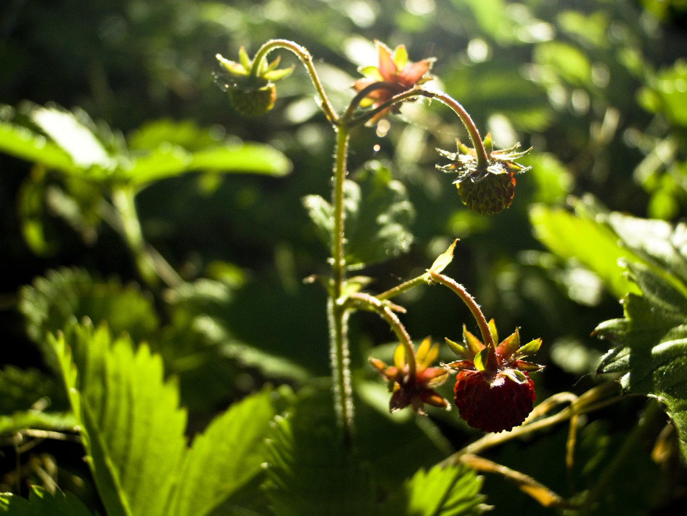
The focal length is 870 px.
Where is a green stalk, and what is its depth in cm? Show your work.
Position in the image: (335, 299)
Endpoints: (338, 129), (346, 442)
Apparent span = √((346 − 338)² + (442 − 129)²) = 313 px
Actual span ≈ 5.5 cm
Depth = focal length × actual span ÷ apparent span = 870 × 5.5 ÷ 313 = 15.3 cm
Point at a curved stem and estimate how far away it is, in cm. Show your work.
Position in the image: (442, 99)
Endpoints: (371, 84), (481, 137)
Apparent span = √((481 − 371)² + (137 − 84)²) = 122 px
Actual span ≈ 1.8 cm
Depth = focal length × actual span ÷ apparent span = 870 × 1.8 ÷ 122 = 12.8 cm
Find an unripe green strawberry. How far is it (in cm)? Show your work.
Position in the image: (484, 175)
Endpoints: (437, 150), (515, 191)
Apparent span = √((515 − 437)² + (191 − 150)²) = 88 px
Actual span ≈ 1.3 cm
Depth = focal length × actual span ÷ apparent span = 870 × 1.3 ÷ 88 = 12.9 cm
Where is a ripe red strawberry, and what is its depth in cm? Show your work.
Position in the image: (494, 380)
Endpoints: (490, 322), (497, 431)
Apparent span = √((497 − 490)² + (431 − 322)²) = 109 px
Actual span ≈ 1.6 cm
Depth = focal length × actual span ÷ apparent span = 870 × 1.6 ÷ 109 = 12.8 cm
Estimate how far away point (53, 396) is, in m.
0.196
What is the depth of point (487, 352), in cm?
12.9
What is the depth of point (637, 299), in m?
0.140
